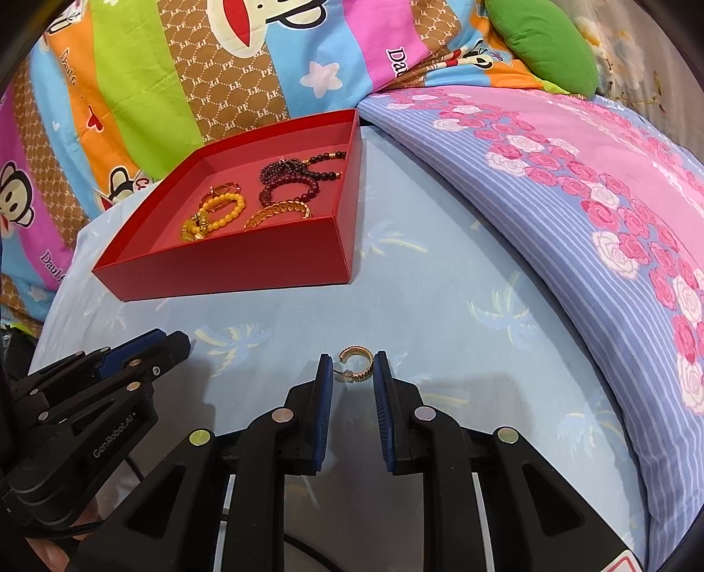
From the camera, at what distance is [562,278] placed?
0.366 feet

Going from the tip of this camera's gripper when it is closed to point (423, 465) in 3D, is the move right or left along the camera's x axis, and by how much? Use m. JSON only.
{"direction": "right", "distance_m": 0.019}

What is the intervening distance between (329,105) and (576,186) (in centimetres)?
34.3

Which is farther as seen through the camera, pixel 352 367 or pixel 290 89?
pixel 290 89

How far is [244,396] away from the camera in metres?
0.130

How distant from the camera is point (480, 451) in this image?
6.6cm

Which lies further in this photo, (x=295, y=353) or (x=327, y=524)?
(x=295, y=353)

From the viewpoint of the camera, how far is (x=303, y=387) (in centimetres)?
9.6

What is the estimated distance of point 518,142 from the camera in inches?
7.42

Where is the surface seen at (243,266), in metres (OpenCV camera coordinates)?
(-0.066, -0.018, 0.155)

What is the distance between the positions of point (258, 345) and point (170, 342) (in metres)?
0.054

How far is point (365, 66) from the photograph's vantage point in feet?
0.994

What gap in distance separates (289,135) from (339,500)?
0.368 m

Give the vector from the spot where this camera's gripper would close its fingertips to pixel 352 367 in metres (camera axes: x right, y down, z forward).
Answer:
(-0.001, -0.001, 0.003)

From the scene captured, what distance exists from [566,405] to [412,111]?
0.318 meters

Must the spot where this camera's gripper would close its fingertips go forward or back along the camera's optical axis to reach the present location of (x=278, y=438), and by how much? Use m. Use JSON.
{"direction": "back", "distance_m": 0.060}

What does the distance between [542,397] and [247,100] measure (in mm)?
449

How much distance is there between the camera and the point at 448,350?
12.8 centimetres

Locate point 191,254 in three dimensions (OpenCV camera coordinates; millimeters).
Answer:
(-100, -26, 146)

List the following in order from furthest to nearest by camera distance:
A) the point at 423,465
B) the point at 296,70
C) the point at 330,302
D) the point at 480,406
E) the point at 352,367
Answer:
1. the point at 296,70
2. the point at 330,302
3. the point at 352,367
4. the point at 480,406
5. the point at 423,465

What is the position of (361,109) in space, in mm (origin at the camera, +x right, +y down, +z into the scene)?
(12, -272, 332)

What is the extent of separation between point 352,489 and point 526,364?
100mm

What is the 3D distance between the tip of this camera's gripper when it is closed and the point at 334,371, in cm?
1.0

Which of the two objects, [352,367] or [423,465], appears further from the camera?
[352,367]

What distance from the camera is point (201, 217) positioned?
0.239 m

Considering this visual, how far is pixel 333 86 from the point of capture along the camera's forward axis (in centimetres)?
31.3

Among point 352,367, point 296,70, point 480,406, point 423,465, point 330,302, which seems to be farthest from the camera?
point 296,70
